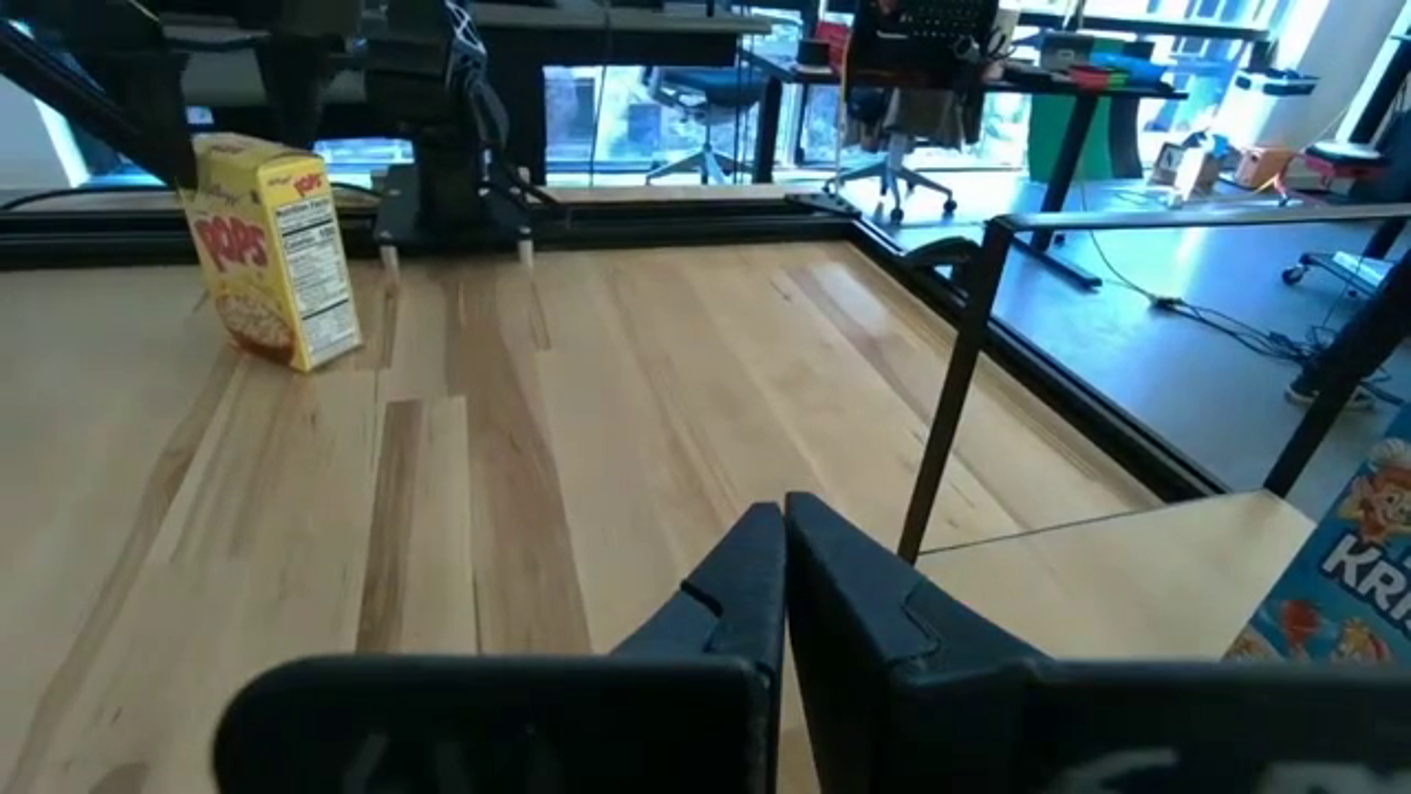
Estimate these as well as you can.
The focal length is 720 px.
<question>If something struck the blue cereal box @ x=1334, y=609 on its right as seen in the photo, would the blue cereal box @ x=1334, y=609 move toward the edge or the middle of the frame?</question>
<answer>the middle</answer>
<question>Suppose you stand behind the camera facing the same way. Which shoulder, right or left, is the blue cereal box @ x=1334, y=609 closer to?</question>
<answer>right</answer>
